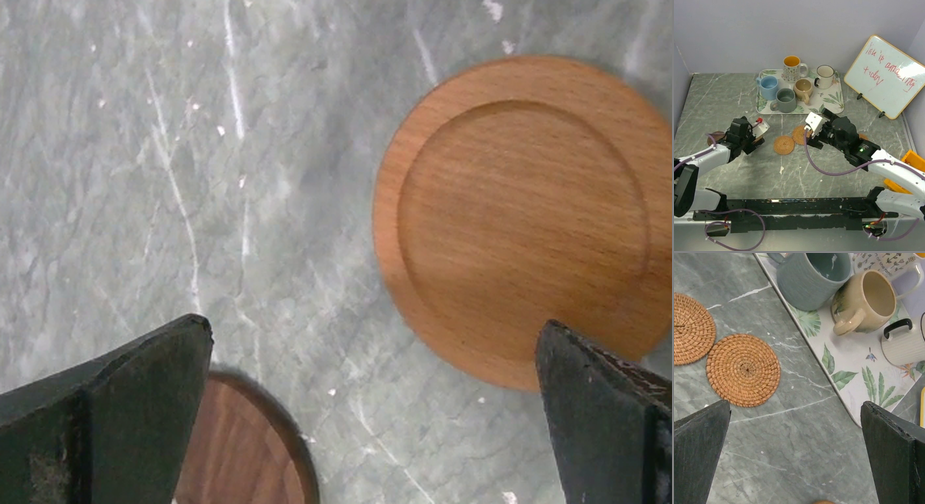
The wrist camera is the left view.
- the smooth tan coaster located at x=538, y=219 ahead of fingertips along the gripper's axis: 0.8 inches.
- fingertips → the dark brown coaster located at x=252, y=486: 4.9 inches.
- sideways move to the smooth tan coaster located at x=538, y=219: 1.7 inches to the right.
